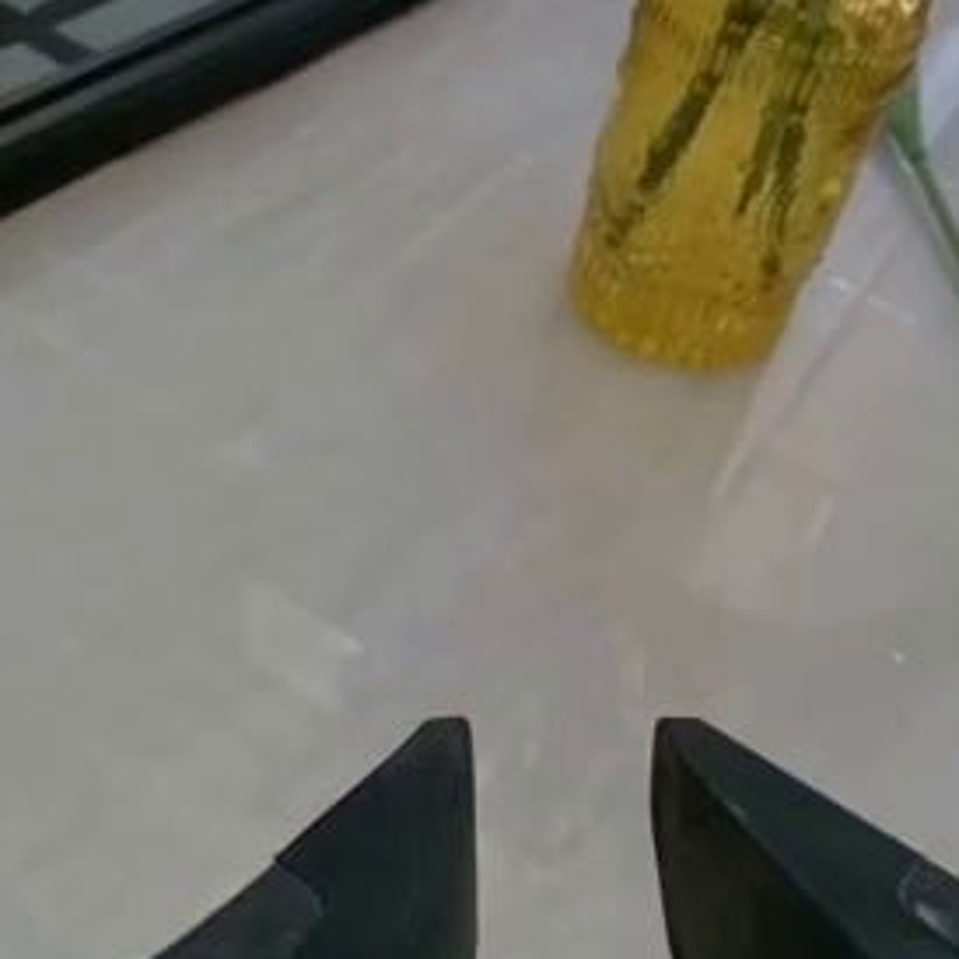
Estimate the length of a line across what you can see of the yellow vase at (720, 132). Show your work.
Actual size ≈ 6.0 cm
Endpoints: (617, 105), (854, 168)
Size in the image = √((854 - 617)² + (168 - 105)²) = 245 px
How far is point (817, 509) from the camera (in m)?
0.29
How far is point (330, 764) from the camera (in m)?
0.23
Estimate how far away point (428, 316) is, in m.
0.32
